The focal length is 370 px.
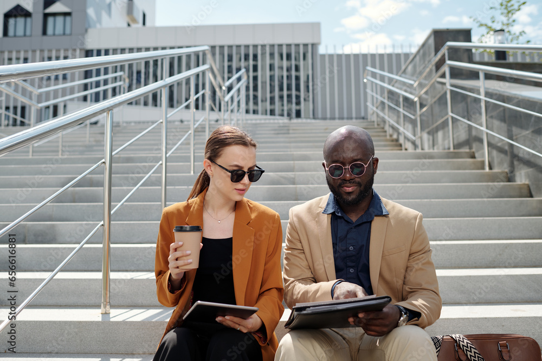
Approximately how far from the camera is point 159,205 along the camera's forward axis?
299 centimetres

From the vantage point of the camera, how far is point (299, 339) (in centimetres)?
134

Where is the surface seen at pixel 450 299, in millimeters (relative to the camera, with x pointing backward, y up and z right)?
(-2184, -702, 1055)

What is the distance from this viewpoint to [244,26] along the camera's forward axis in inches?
655

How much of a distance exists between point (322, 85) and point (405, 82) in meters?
10.6

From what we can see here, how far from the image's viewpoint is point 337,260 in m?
1.62

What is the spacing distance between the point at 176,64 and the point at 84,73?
13.0ft

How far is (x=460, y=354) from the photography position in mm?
1525

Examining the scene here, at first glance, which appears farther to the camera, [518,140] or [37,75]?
[518,140]

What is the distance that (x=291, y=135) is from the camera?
5941 mm

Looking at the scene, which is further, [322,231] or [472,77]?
[472,77]

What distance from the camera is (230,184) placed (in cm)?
165

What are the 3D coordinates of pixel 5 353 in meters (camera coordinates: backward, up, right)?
(-1.83, -0.85, -1.31)

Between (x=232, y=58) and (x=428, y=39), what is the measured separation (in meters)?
12.5

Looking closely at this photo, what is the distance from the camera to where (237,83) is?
1666cm

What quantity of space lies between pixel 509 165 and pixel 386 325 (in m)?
2.87

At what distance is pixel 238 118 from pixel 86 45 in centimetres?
1072

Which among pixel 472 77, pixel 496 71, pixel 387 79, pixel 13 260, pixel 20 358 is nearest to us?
pixel 20 358

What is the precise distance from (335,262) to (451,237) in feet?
4.89

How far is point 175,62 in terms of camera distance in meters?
16.5

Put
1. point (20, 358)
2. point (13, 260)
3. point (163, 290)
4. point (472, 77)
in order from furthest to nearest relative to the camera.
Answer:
point (472, 77)
point (13, 260)
point (20, 358)
point (163, 290)

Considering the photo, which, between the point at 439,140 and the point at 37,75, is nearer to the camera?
the point at 37,75

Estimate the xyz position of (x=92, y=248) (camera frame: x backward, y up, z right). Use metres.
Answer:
(-2.44, -0.45, -1.18)
